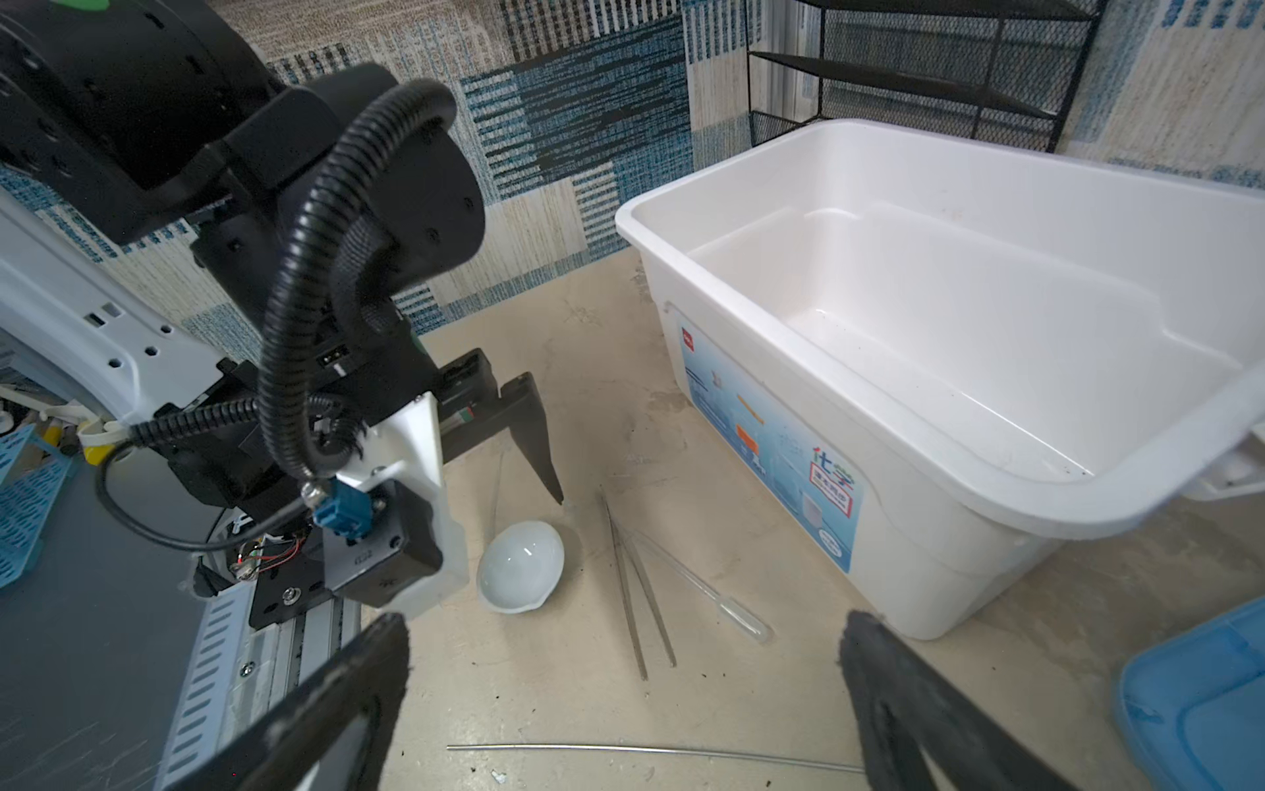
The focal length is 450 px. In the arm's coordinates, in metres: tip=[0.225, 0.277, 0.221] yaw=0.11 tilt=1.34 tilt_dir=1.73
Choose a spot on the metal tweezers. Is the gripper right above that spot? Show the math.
Metal tweezers: pixel (626, 548)
Where the gripper would land: below the picture
Offset right in the picture ≈ -0.034 m
Offset up in the picture ≈ 0.147 m
Picture right, in the arm's axes = (cos(yaw), sin(yaw)) = (cos(0.11), sin(0.11)) = (0.994, 0.110)
Picture up, in the arm's axes = (-sin(yaw), cos(yaw)) = (-0.110, 0.994)
Move = offset right * picture right + offset up * picture up = -0.034 * (0.994, 0.110) + 0.147 * (-0.110, 0.994) = (-0.050, 0.142) m
Target = tip + move = (0.225, 0.277) + (-0.050, 0.142) = (0.175, 0.419) m
Length of the move = sqrt((-0.050)^2 + 0.142^2) = 0.151 m
Lined up (within 0.02 m)? 0.151 >= 0.02, so no
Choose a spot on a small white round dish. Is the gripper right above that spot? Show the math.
Small white round dish: pixel (520, 564)
Where the gripper would land: below the picture
Offset right in the picture ≈ -0.112 m
Offset up in the picture ≈ 0.136 m
Picture right, in the arm's axes = (cos(yaw), sin(yaw)) = (cos(0.11), sin(0.11)) = (0.994, 0.110)
Picture up, in the arm's axes = (-sin(yaw), cos(yaw)) = (-0.110, 0.994)
Move = offset right * picture right + offset up * picture up = -0.112 * (0.994, 0.110) + 0.136 * (-0.110, 0.994) = (-0.126, 0.123) m
Target = tip + move = (0.225, 0.277) + (-0.126, 0.123) = (0.099, 0.400) m
Length of the move = sqrt((-0.126)^2 + 0.123^2) = 0.176 m
Lined up (within 0.02 m)? 0.176 >= 0.02, so no
